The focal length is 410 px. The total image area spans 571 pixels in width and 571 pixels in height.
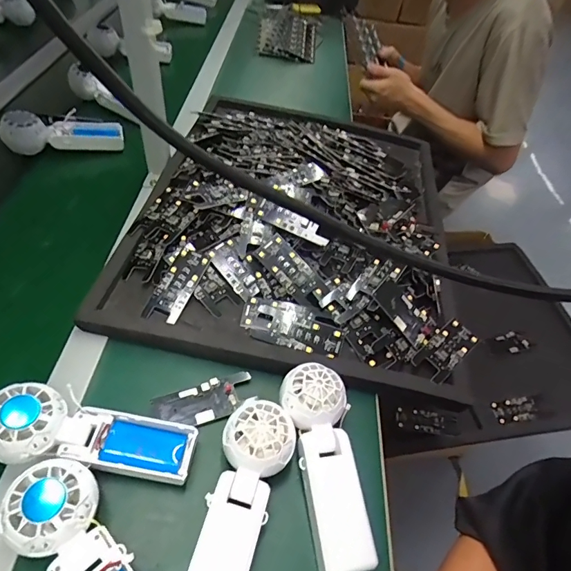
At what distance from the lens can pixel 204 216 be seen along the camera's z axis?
522 mm

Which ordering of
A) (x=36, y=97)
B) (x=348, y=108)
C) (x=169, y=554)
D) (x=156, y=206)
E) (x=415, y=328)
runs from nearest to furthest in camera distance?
1. (x=169, y=554)
2. (x=415, y=328)
3. (x=156, y=206)
4. (x=36, y=97)
5. (x=348, y=108)

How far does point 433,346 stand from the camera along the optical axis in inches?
18.58

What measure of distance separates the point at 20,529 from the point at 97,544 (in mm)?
54

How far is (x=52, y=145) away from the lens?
649mm

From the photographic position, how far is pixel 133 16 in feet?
1.558

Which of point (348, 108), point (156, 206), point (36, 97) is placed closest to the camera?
point (156, 206)

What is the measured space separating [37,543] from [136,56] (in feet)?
1.683

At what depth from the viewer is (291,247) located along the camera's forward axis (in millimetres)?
511

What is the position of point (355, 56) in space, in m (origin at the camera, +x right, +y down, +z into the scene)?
(0.175, -0.573, 1.029)

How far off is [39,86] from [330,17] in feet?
2.673

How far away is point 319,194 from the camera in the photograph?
1.766 ft

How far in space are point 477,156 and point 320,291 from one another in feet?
1.911

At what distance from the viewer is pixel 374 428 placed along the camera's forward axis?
1.387 feet

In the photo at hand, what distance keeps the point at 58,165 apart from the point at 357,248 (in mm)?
489

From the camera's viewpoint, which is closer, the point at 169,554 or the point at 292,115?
the point at 169,554

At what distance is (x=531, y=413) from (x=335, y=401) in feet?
1.581

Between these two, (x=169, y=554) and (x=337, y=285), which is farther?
(x=337, y=285)

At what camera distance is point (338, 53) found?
3.685ft

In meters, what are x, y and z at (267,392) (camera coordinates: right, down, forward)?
(-0.019, 0.114, 0.436)

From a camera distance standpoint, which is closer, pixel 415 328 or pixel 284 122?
pixel 415 328

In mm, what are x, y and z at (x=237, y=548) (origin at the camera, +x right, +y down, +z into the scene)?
(-37, 205, 321)

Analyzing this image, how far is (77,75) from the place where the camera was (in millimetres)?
737
